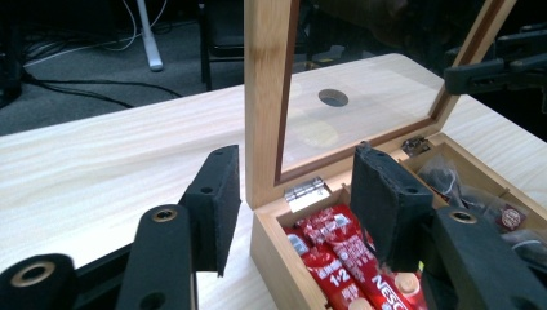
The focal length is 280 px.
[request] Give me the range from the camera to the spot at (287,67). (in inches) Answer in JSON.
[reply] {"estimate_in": 5.8}
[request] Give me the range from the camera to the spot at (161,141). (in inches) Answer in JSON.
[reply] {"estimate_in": 13.9}
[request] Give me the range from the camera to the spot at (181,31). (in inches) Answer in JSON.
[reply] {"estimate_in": 78.1}
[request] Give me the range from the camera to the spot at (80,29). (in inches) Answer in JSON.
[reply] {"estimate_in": 60.9}
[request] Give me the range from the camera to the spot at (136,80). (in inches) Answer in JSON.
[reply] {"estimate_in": 60.0}
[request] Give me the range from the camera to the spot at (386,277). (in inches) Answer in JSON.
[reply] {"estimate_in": 7.3}
